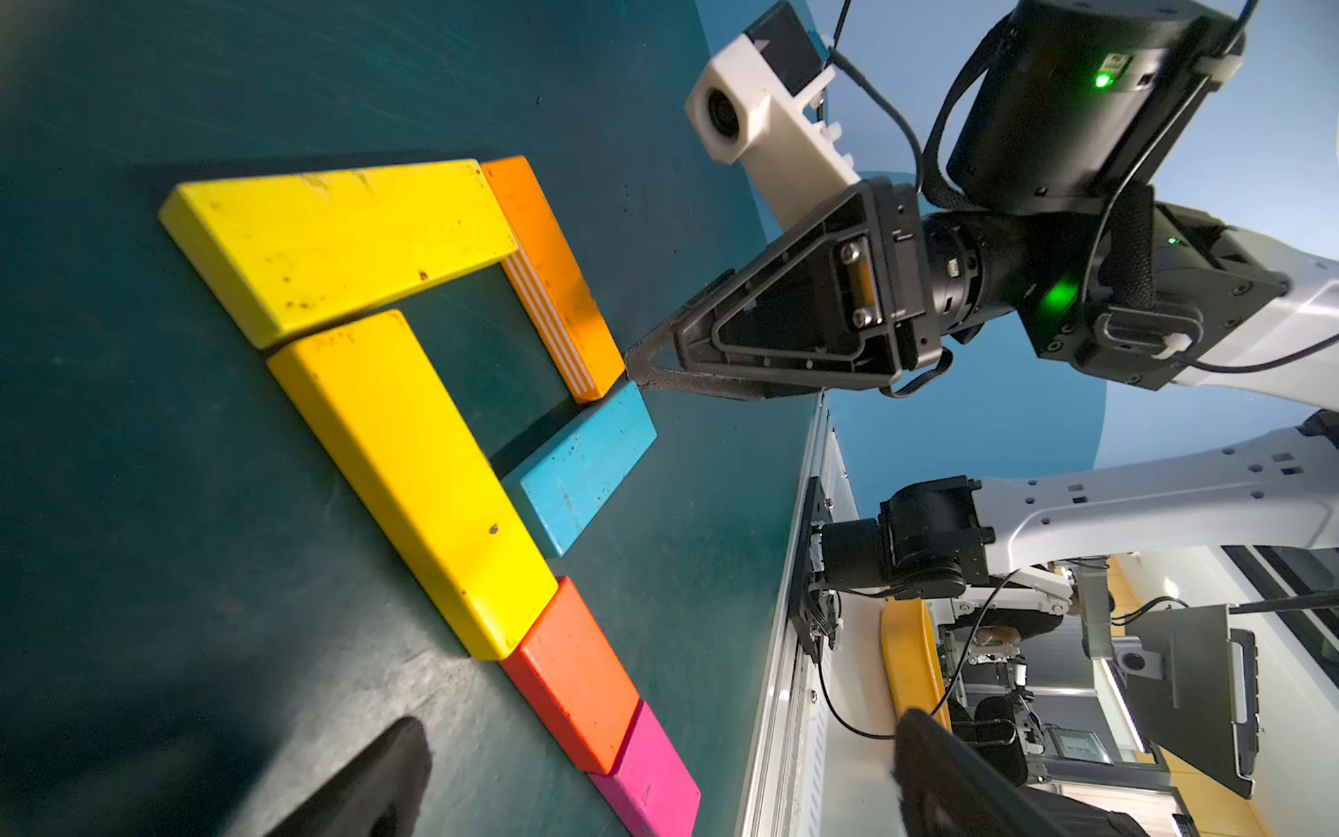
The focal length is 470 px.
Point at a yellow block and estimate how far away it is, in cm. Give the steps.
Location: (360, 381)
Opposite edges: (328, 331), (532, 624)
Size in pixels = sqrt((532 - 328)^2 + (624 - 331)^2) = 357 px
Physical size ≈ 8.9 cm
Distance = focal length * physical size / size in pixels = 470 * 8.9 / 357 = 11.7 cm
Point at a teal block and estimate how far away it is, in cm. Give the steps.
Location: (560, 486)
Opposite edges: (558, 433), (610, 494)
Size in pixels = sqrt((610 - 558)^2 + (494 - 433)^2) = 80 px
Physical size ≈ 3.0 cm
Distance = focal length * physical size / size in pixels = 470 * 3.0 / 80 = 17.6 cm
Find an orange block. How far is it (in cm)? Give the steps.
Location: (565, 669)
Opposite edges: (535, 711), (614, 654)
Size in pixels = sqrt((614 - 535)^2 + (711 - 654)^2) = 97 px
Physical size ≈ 3.1 cm
Distance = focal length * physical size / size in pixels = 470 * 3.1 / 97 = 15.0 cm
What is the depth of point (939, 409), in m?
0.615
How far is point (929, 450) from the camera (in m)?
0.649
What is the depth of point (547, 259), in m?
0.174
